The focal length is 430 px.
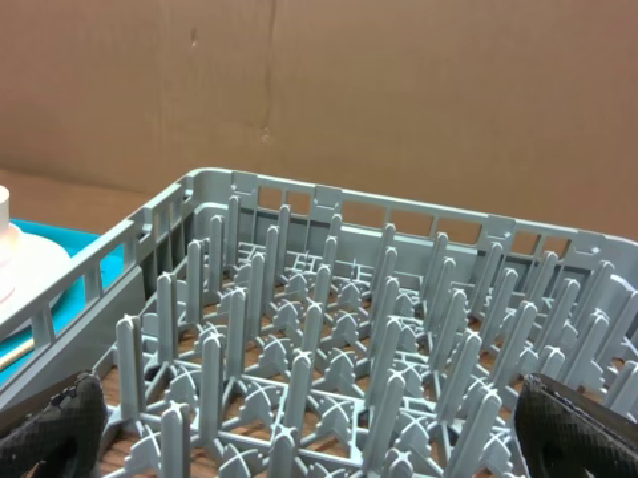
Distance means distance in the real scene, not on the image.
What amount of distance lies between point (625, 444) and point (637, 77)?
60.6 centimetres

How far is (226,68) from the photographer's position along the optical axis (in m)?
0.562

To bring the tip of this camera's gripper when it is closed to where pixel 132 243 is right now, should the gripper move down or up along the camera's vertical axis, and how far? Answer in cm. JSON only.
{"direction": "up", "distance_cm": 3.1}

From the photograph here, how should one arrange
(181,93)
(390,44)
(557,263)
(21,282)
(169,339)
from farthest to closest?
1. (181,93)
2. (390,44)
3. (557,263)
4. (21,282)
5. (169,339)

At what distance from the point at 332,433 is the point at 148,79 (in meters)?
0.514

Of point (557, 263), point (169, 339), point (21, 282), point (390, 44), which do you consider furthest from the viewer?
point (390, 44)

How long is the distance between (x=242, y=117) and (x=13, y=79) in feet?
1.125

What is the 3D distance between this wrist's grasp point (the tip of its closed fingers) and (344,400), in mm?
233

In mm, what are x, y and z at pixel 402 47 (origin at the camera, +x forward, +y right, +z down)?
(531, 102, -237)

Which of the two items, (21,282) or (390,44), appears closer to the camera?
(21,282)

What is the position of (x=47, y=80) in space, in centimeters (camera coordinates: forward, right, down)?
(60.0, -38.8, -22.7)

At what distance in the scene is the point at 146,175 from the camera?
0.643 m

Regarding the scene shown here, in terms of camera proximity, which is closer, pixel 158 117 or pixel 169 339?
pixel 169 339

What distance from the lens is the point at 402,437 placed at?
280mm

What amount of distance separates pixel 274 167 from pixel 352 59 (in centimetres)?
17.9

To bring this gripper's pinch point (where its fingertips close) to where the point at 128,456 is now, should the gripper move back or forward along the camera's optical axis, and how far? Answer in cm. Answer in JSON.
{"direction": "forward", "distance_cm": 15.2}

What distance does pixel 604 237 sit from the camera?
0.463 meters

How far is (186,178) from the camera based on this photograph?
0.449 meters

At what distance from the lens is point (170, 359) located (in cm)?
31.8

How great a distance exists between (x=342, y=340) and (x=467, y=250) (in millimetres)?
180

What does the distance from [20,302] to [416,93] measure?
19.05 inches

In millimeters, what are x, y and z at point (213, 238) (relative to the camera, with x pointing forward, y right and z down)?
(415, -102, -1)

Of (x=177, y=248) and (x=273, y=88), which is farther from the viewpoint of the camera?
(x=273, y=88)

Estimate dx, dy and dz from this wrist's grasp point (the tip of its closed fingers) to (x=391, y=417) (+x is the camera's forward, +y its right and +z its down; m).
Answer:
(0.155, 0.044, 0.069)

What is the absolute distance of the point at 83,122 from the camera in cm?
62.0

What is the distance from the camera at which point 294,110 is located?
57.7 centimetres

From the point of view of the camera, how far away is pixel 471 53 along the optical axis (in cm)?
52.6
